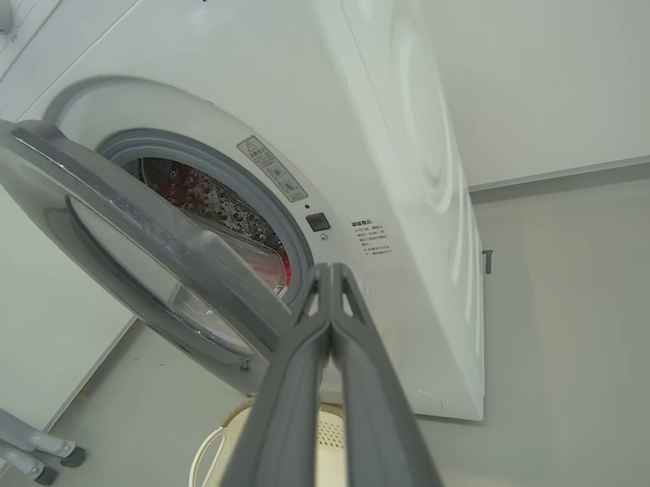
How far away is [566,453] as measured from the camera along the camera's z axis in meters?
0.479

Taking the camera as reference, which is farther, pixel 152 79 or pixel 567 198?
pixel 567 198

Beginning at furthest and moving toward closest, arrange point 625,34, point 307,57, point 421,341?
1. point 625,34
2. point 421,341
3. point 307,57

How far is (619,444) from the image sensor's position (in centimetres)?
46.3

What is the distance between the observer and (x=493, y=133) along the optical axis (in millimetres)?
750

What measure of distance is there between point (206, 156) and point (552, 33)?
2.149ft

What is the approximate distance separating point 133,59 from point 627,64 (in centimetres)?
77.3

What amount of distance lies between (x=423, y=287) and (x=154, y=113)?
293mm

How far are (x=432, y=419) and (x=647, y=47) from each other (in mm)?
733

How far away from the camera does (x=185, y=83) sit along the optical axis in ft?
0.826

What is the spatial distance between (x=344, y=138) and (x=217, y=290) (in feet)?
0.444

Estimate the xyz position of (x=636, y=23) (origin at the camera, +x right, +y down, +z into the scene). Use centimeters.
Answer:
(51.4, -36.3, 52.2)

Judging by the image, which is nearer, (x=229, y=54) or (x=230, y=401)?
(x=229, y=54)

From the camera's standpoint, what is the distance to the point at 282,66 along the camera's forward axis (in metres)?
0.215

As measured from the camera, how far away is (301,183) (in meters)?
0.280

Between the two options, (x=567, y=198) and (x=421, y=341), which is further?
(x=567, y=198)

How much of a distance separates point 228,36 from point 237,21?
13 millimetres

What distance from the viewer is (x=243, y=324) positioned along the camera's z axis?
0.224 m

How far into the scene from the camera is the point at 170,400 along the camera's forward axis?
2.772 ft

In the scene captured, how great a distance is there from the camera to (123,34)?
0.246 m

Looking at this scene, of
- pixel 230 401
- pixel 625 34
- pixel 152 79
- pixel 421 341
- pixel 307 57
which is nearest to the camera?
pixel 307 57

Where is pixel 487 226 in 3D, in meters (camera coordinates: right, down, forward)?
(0.432, -0.045, 0.894)

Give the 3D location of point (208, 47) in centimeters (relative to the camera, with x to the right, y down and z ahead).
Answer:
(-8.1, -13.7, 22.6)
